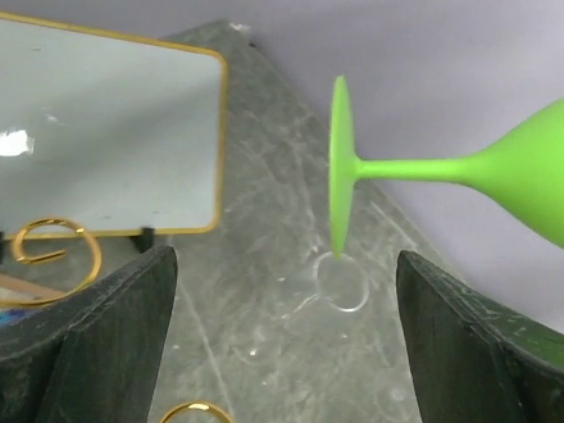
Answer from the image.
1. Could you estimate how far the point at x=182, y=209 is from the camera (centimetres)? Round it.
about 58cm
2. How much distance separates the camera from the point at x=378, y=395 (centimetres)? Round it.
about 63cm
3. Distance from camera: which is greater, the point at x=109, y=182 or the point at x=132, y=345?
the point at x=109, y=182
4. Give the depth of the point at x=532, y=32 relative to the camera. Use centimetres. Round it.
about 63cm
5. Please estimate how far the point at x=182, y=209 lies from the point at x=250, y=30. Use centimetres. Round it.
about 45cm
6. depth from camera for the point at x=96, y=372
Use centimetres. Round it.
about 10cm
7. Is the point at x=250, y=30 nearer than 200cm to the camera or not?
yes
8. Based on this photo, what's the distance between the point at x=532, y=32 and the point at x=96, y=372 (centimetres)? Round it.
about 69cm
